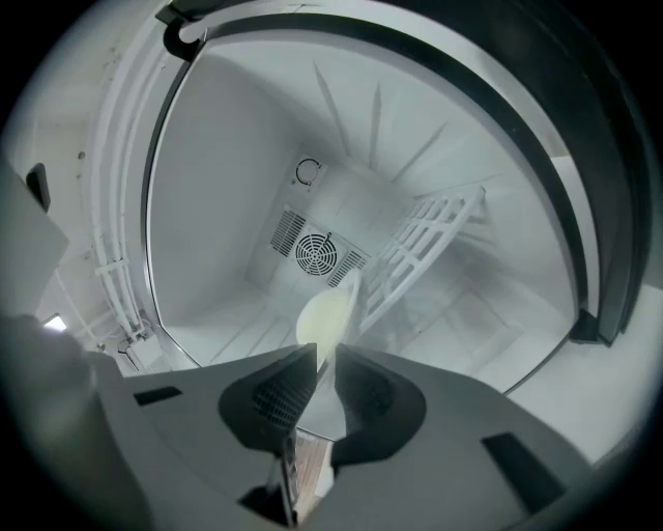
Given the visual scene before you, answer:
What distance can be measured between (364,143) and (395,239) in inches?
4.90

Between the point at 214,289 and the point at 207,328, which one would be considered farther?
the point at 214,289

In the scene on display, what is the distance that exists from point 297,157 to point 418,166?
8.14 inches

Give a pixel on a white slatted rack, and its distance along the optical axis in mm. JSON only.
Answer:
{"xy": [425, 244], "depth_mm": 119}

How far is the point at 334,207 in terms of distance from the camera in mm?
259

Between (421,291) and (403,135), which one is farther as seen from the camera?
(421,291)

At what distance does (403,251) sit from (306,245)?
183 mm

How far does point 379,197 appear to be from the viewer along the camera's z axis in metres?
0.237

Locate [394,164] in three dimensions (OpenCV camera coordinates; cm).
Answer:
(6.9, -10.6, 14.0)

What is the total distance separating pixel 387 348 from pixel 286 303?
25.1 centimetres

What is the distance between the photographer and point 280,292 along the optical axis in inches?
13.54

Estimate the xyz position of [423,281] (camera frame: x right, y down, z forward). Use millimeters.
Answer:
(175, 29, 263)

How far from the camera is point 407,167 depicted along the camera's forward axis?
12.7 centimetres

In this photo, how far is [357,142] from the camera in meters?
0.140

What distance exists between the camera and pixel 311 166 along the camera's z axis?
241 mm

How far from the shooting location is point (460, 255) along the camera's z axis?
8.82 inches

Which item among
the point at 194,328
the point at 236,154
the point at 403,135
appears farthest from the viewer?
the point at 194,328

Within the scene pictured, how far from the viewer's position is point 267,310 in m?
0.338
